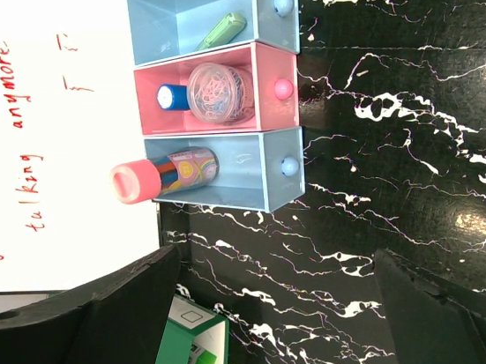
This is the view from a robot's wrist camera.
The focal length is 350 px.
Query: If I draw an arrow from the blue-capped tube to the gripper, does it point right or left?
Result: Right.
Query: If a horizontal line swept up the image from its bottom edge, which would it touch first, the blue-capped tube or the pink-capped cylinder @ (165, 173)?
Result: The pink-capped cylinder.
